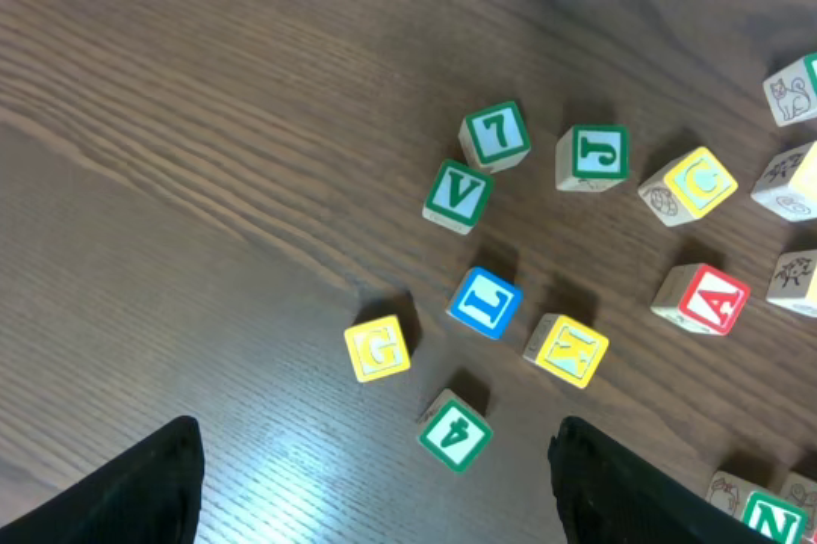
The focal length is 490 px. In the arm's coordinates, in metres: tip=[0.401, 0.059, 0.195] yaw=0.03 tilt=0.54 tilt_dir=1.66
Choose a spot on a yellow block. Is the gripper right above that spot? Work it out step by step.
Yellow block: at (374, 339)
Going straight down, the gripper lands at: (381, 361)
Offset right in the image ≈ -0.004 m
Offset up in the image ≈ 0.013 m
Image right, in the arm's axes = (cos(yaw), sin(yaw)) = (cos(0.03), sin(0.03)) = (1.000, 0.030)
Image up, in the arm's axes = (-sin(yaw), cos(yaw)) = (-0.030, 1.000)
Move = offset right × image right + offset up × image up = -0.004 × (1.000, 0.030) + 0.013 × (-0.030, 1.000) = (-0.004, 0.013) m
Goal = tip + move = (0.401, 0.059) + (-0.004, 0.013) = (0.397, 0.072) m
Distance to move = √((-0.004)² + 0.013²) = 0.014 m
Lined up (within 0.02 m)? 0.014 < 0.02, so yes
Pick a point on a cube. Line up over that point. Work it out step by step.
Cube: at (693, 183)
Going straight down, the gripper lands at: (381, 361)
Offset right in the image ≈ 0.168 m
Offset up in the image ≈ 0.097 m
Image right, in the arm's axes = (cos(yaw), sin(yaw)) = (cos(0.03), sin(0.03)) = (1.000, 0.030)
Image up, in the arm's axes = (-sin(yaw), cos(yaw)) = (-0.030, 1.000)
Move = offset right × image right + offset up × image up = 0.168 × (1.000, 0.030) + 0.097 × (-0.030, 1.000) = (0.165, 0.102) m
Goal = tip + move = (0.401, 0.059) + (0.165, 0.102) = (0.566, 0.161) m
Distance to move = √(0.165² + 0.102²) = 0.194 m
Lined up before the move (within 0.02 m)? 0.194 ≥ 0.02, so no
